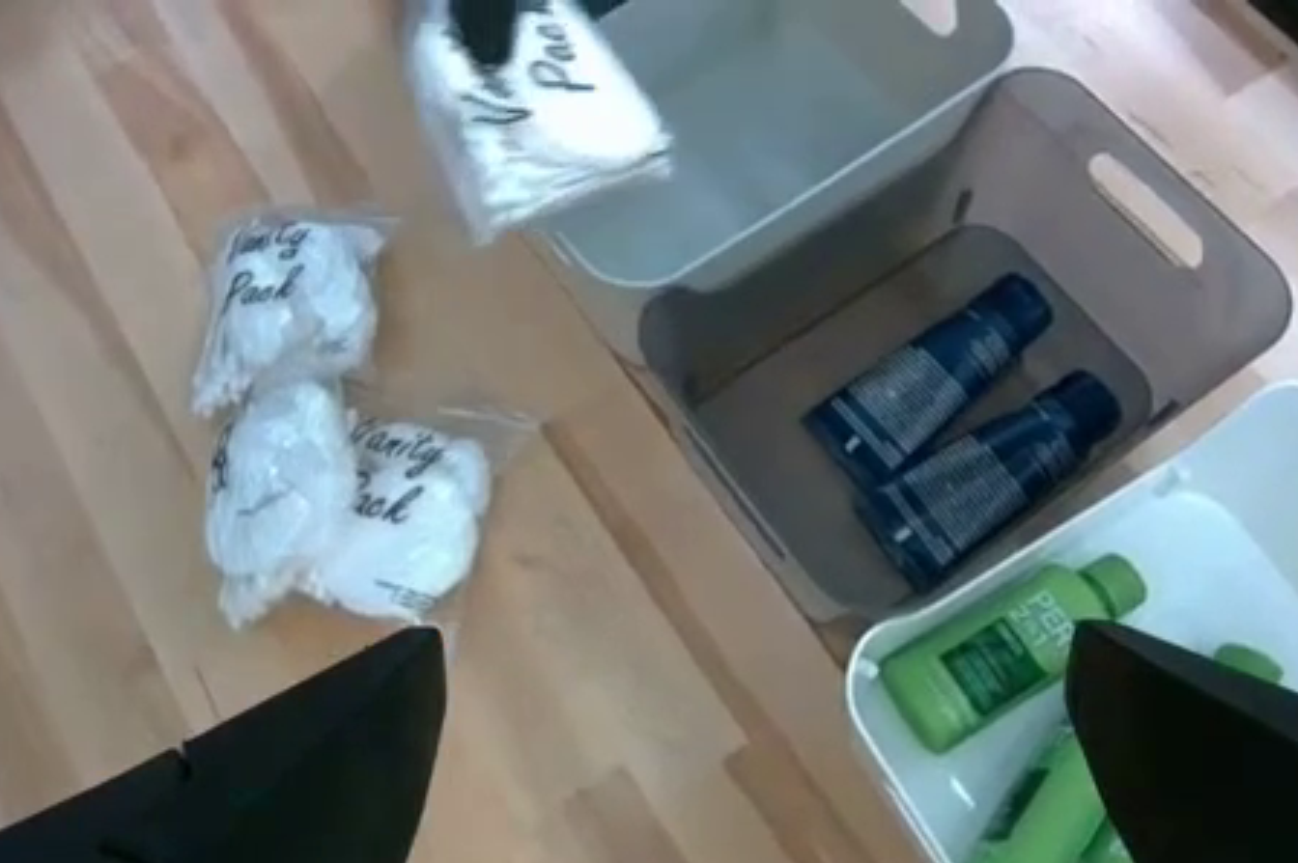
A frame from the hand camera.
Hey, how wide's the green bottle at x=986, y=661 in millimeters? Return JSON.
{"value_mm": 34}
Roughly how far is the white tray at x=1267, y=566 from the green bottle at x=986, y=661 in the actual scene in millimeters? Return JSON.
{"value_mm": 129}
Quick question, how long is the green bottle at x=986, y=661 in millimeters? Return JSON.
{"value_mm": 101}
